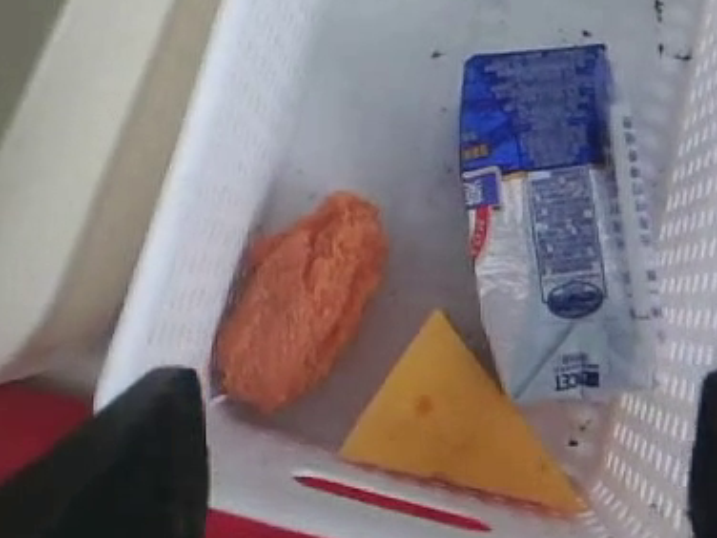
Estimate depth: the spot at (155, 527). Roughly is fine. 11 cm
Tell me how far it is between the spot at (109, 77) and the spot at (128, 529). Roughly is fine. 14 cm
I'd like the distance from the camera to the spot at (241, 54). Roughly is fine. 25 cm
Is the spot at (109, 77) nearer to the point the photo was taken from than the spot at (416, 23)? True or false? True
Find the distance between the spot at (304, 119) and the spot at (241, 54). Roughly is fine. 7 cm
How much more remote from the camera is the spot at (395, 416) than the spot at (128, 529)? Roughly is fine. 18 cm
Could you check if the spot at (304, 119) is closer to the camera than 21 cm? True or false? False
